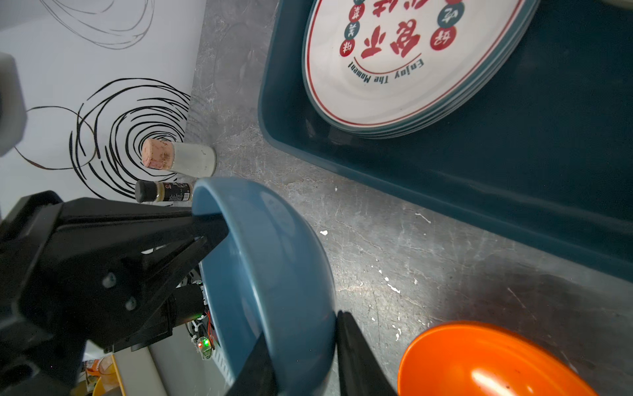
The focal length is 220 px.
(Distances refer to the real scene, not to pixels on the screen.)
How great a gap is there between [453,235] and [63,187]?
72.7cm

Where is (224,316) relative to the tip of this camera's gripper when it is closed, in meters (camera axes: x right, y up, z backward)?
(-0.061, -0.032, -0.068)

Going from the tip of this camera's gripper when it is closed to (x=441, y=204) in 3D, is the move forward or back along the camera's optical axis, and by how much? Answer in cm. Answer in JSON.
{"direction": "forward", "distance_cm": 4.5}

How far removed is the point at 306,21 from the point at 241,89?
7.49 inches

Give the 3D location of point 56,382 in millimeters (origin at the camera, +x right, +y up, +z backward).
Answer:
(-107, -74, -94)

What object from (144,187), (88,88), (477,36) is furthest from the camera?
(88,88)

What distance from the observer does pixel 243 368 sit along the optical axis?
2.55 inches

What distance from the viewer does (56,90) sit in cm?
43.8

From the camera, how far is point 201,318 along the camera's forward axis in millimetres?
435

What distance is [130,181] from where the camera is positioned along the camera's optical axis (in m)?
0.568

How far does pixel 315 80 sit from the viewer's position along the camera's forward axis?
0.818ft

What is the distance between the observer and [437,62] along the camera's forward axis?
0.179 metres

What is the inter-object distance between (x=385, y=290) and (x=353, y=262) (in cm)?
4.2

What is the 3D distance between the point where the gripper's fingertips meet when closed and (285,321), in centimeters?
2.9

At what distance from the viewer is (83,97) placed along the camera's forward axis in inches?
18.39

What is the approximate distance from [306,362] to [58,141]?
66.7 cm

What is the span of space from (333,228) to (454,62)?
188 millimetres

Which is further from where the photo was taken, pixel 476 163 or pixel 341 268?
pixel 341 268

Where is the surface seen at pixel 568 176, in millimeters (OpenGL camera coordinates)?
(178, 13, -152)

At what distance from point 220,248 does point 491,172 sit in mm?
220

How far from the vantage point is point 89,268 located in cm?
10.3

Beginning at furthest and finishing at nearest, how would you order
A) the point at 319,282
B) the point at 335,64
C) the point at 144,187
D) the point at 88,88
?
the point at 88,88 > the point at 144,187 > the point at 335,64 > the point at 319,282

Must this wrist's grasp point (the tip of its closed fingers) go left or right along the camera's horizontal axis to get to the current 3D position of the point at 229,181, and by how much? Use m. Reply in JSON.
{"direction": "left", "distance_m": 0.035}

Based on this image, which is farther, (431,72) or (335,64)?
(335,64)

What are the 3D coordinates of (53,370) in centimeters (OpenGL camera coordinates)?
(-10.7, -6.9, -9.3)

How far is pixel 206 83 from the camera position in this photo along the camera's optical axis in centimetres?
49.5

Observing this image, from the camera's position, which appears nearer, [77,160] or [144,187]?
[144,187]
